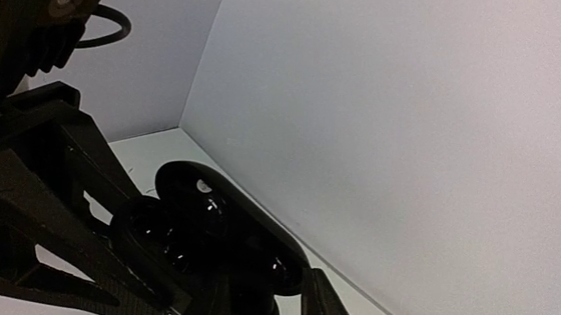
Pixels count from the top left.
The case seen at <205, 218> is on the left or the right of the end effector? Answer in JSON.
Answer:
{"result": "left"}
Still short of the case seen at <205, 218> after the jaws advance 1 cm straight ahead? Answer in JSON.
Answer:
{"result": true}
As viewed from the wrist camera, by how much is the case seen at <205, 218> above or below the gripper's line? In centimeters, please. Answer in JSON. Positive means down.
Answer:
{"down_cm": -0.7}
